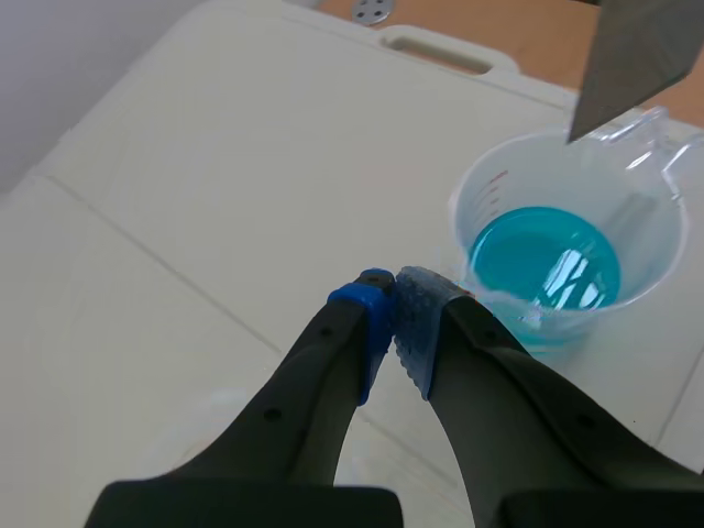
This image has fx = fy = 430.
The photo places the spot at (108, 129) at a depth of 0.423 m.
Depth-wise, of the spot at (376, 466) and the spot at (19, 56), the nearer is the spot at (376, 466).
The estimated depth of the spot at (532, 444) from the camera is 0.070 m.
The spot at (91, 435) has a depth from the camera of 0.294 m.
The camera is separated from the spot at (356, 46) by 0.392 m.
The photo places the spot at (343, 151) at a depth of 0.346 m.
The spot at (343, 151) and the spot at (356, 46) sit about 0.119 m from each other.
